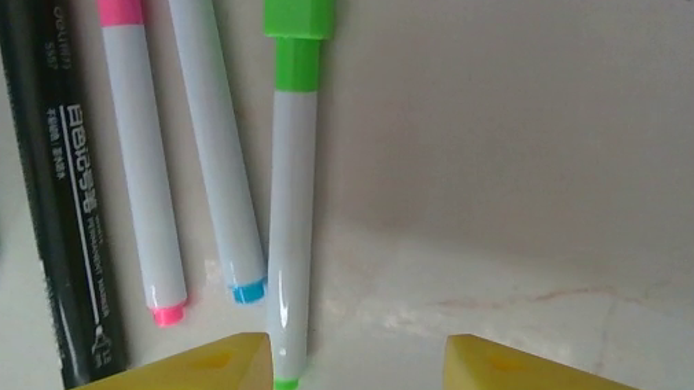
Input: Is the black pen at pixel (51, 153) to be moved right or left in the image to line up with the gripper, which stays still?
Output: right
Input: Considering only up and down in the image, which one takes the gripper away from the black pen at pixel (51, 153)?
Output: down
